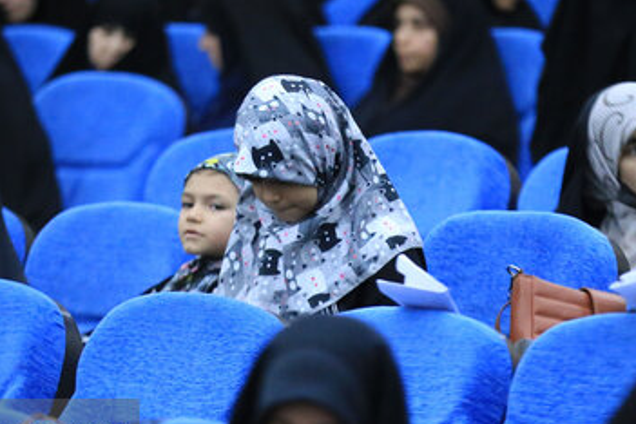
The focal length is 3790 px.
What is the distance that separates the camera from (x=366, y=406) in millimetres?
4933

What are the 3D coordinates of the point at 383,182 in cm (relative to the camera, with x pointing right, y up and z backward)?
(14, 6, -802)

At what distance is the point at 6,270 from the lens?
8926 mm

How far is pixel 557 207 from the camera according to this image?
29.9 feet

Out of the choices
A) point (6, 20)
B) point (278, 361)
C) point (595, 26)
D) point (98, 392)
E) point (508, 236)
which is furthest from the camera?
point (6, 20)

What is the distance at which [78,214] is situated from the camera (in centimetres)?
965

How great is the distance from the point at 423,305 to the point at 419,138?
3141 mm

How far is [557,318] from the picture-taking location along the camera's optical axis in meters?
7.37

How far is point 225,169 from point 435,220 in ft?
3.52

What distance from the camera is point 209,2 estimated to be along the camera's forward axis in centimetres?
1358

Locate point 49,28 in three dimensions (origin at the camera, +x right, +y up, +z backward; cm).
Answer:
(-111, 76, -1562)

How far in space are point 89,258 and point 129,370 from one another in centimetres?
261

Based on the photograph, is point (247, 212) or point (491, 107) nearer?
point (247, 212)

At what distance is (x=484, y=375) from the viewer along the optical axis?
6.67m

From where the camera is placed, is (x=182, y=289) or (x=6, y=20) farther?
(x=6, y=20)

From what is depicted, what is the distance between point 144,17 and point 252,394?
9302 millimetres

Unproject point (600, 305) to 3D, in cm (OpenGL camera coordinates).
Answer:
(55, -18, -738)

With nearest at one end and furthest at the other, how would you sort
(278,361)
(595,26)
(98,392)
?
(278,361)
(98,392)
(595,26)

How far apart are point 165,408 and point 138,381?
0.28 feet

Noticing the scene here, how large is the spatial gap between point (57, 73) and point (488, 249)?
6.46 metres

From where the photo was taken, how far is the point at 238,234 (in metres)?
8.25

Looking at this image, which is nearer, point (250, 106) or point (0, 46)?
point (250, 106)

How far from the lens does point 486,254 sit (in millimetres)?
8322
